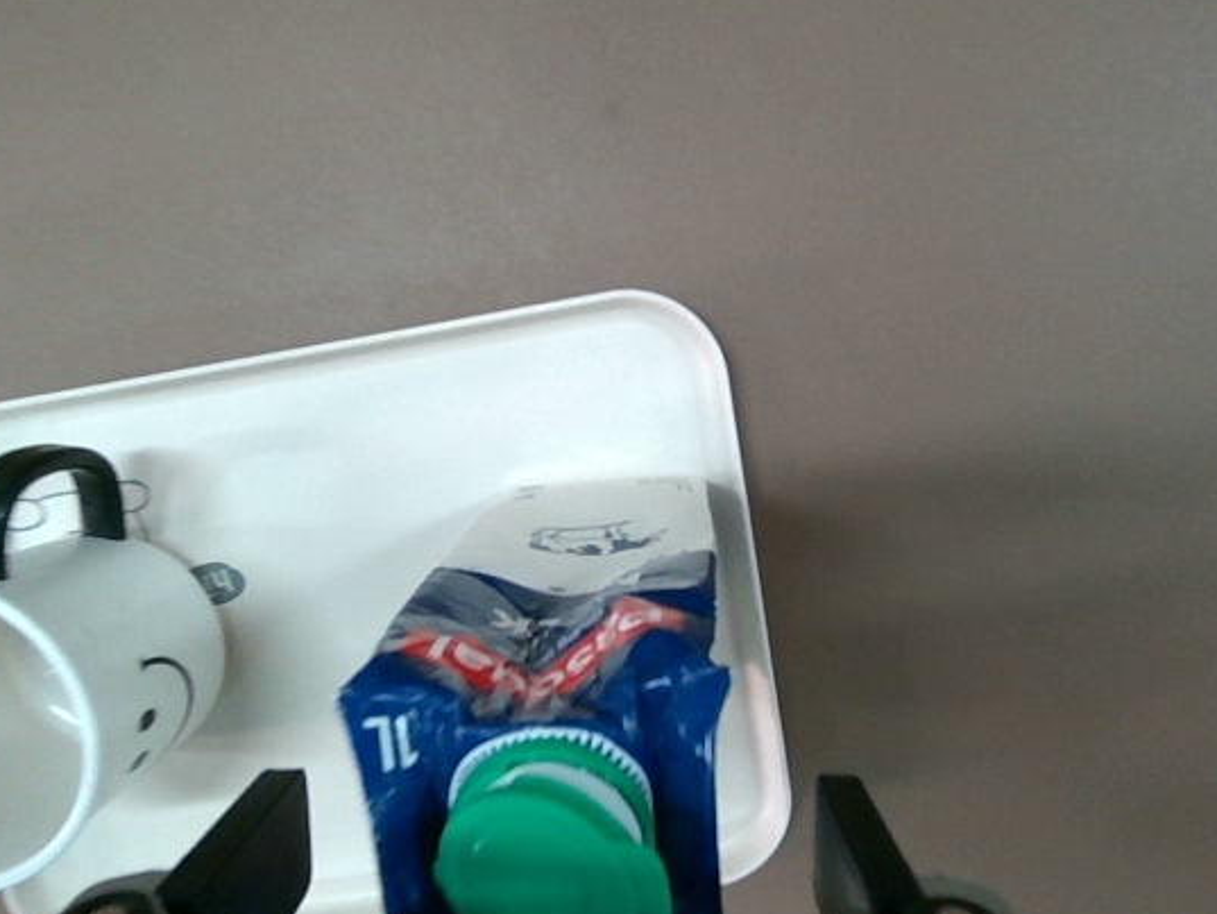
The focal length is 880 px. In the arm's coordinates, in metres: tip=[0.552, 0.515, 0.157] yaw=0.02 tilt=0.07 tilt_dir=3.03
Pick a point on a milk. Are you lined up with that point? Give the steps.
Milk: at (556, 817)
Where the gripper would land: (571, 799)
Offset right in the image ≈ 0.003 m
Offset up in the image ≈ 0.018 m, ignoring height (the point only appears below the landing spot because of the viewpoint)
Image right, in the arm's axes = (cos(yaw), sin(yaw)) = (cos(0.02), sin(0.02)) = (1.000, 0.020)
Image up, in the arm's axes = (-sin(yaw), cos(yaw)) = (-0.020, 1.000)
Move = offset right · image right + offset up · image up = 0.003 · (1.000, 0.020) + 0.018 · (-0.020, 1.000) = (0.003, 0.018) m
Target = tip + move = (0.552, 0.515) + (0.003, 0.018) = (0.555, 0.533) m
Distance to move = √(0.003² + 0.018²) = 0.018 m
Lined up (within 0.02 m)? 0.018 < 0.02, so yes
